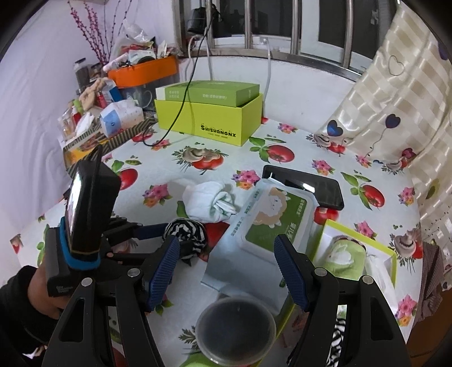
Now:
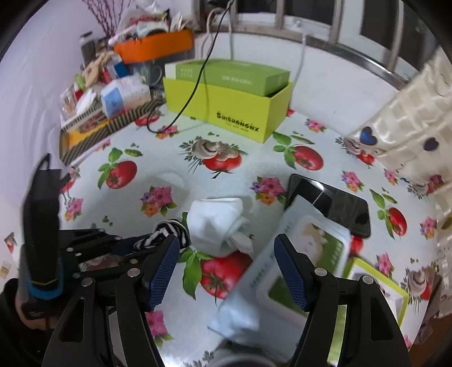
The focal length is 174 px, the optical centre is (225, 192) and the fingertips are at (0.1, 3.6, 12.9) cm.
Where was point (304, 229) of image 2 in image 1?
[270, 191]
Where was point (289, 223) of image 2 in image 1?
[258, 190]
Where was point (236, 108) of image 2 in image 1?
[215, 119]
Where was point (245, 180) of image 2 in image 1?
[227, 173]
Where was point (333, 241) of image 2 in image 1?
[297, 199]
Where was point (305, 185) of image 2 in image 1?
[277, 172]
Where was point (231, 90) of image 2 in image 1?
[210, 105]
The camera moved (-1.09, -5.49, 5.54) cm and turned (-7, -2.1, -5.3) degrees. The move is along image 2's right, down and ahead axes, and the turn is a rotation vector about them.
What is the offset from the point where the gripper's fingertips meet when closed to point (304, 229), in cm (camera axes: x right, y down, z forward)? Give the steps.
In image 1: (270, 191)
Lens distortion: small
Corrected for the turn = (270, 191) rotated by (7, 2.1, 5.3) degrees = (278, 174)
Parallax in y = 174 - 229 = -55 px
Pixels from centre = 174 - 192 = -18 px
Depth = (focal length * move down - pixels from centre * move ahead) / parallax = (174 * (-5.49) - (-18) * 5.54) / (-55) = (-955.26 - (-99.72)) / (-55) = -855.54 / (-55) = 15.6 cm
Right of the camera: about 7.7 cm
Down from the camera: about 3.7 cm
From the fingertips = (right, down, depth) - fingertips = (7.7, 3.7, 15.6) - (0.1, 3.6, 12.9) = (7.6, 0.1, 2.7) cm
Between the fingers? no
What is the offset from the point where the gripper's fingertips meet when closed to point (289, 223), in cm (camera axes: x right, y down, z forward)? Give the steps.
In image 1: (258, 190)
Lens distortion: small
Corrected for the turn = (258, 190) rotated by (7, 2.1, 5.3) degrees = (266, 172)
Parallax in y = 172 - 223 = -51 px
Pixels from centre = 172 - 192 = -20 px
Depth = (focal length * move down - pixels from centre * move ahead) / parallax = (174 * (-5.49) - (-20) * 5.54) / (-51) = (-955.26 - (-110.8)) / (-51) = -844.46 / (-51) = 16.6 cm
Right of the camera: about 6.5 cm
Down from the camera: about 3.2 cm
From the fingertips = (right, down, depth) - fingertips = (6.5, 3.2, 16.6) - (0.1, 3.6, 12.9) = (6.4, -0.4, 3.7) cm
Between the fingers? no
